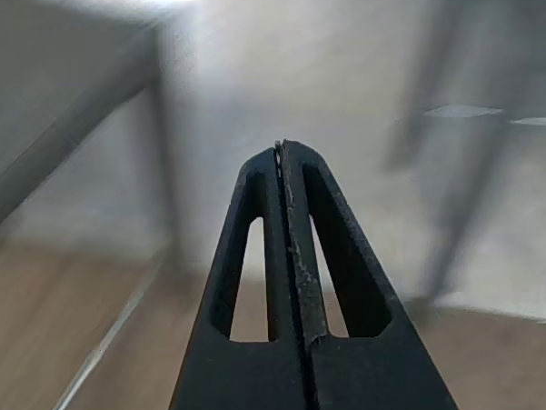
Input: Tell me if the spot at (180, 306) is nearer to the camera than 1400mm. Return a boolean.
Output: True
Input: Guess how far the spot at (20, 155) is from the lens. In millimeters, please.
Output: 467mm
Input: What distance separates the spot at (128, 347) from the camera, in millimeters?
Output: 993mm
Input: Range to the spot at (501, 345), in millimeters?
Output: 1052mm
